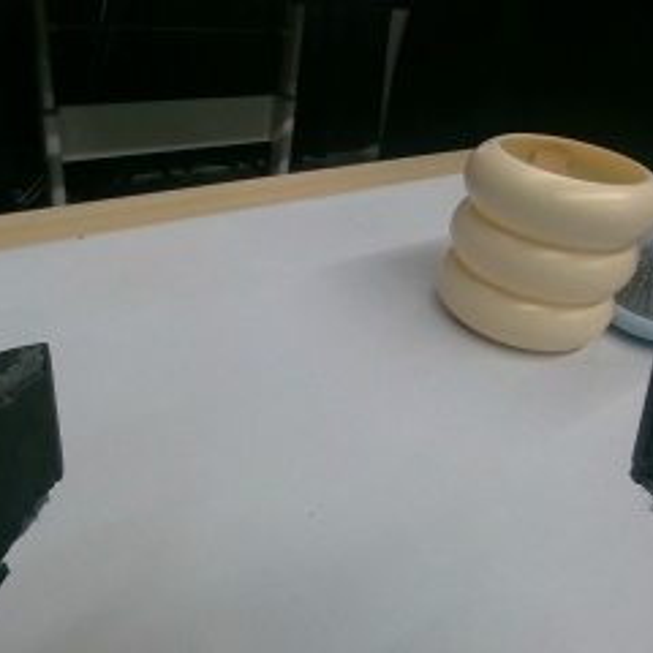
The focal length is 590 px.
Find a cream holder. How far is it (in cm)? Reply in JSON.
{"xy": [559, 210], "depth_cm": 28.4}
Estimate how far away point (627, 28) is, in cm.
126.9
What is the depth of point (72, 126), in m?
1.58
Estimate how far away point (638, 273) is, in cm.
38.7
